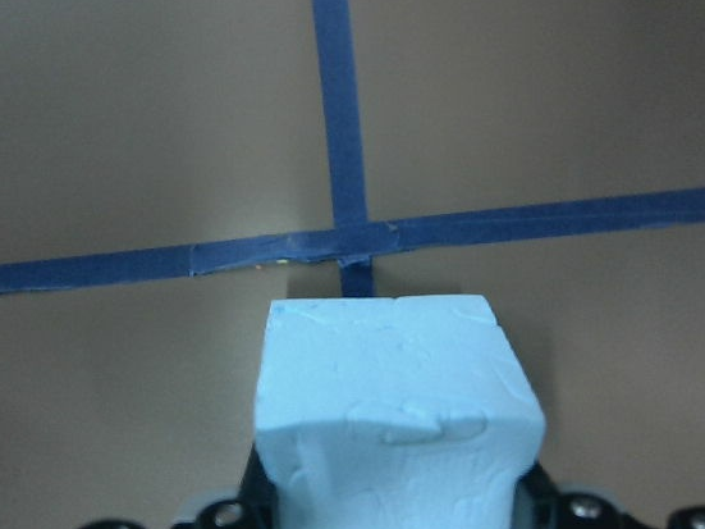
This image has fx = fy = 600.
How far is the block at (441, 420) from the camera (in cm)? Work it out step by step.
Real size ≈ 5.7 cm
Edge pixels: (256, 420), (543, 420)
Size in the image = 543 - 256 = 287 px
Depth = focal length · real size / size in the image = 600 · 5.7 / 287 = 11.9 cm
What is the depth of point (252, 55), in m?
0.172
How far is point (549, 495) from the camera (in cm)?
11.5
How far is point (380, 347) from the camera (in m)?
0.141
